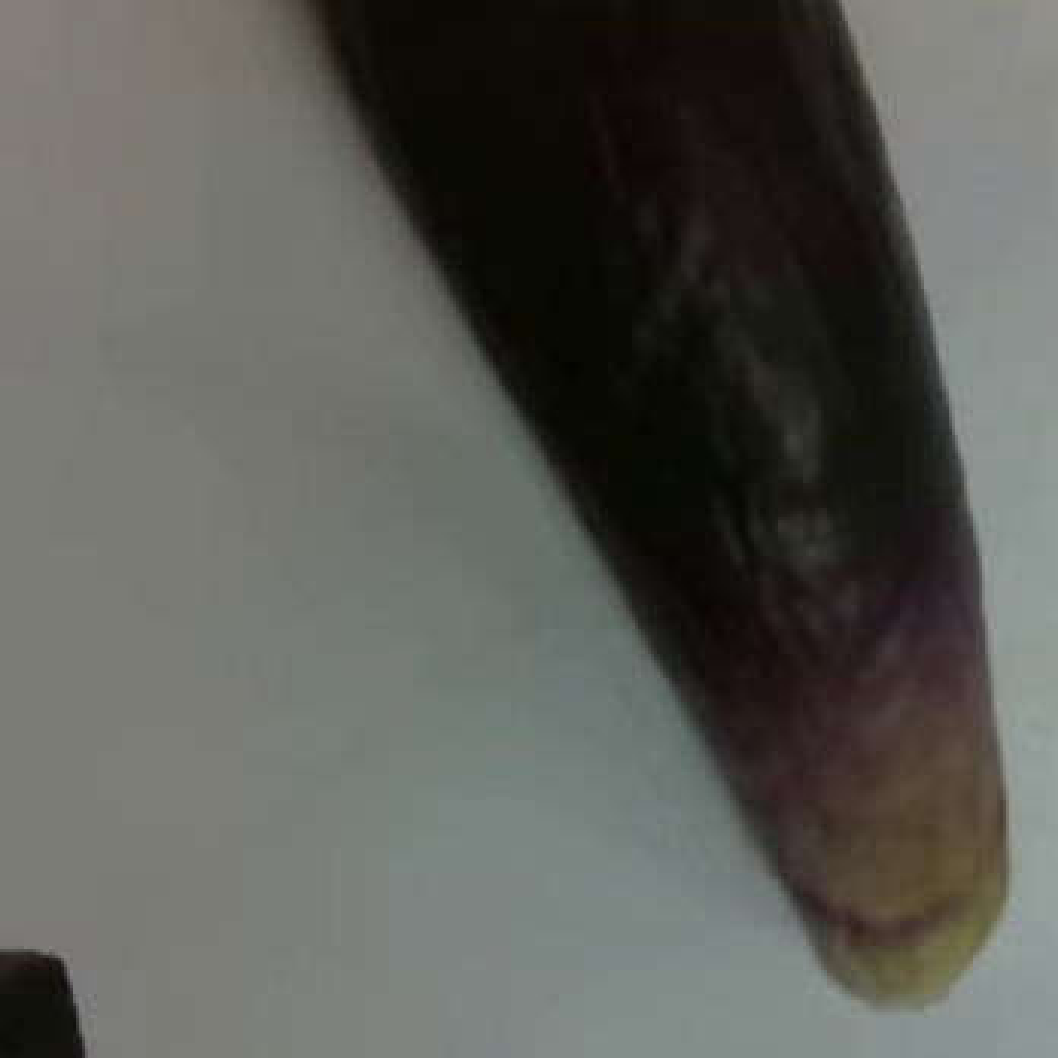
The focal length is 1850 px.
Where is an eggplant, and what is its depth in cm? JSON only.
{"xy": [612, 98], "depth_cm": 14.9}
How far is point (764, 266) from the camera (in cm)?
15.6
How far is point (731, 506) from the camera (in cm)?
16.3
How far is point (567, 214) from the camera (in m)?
0.152
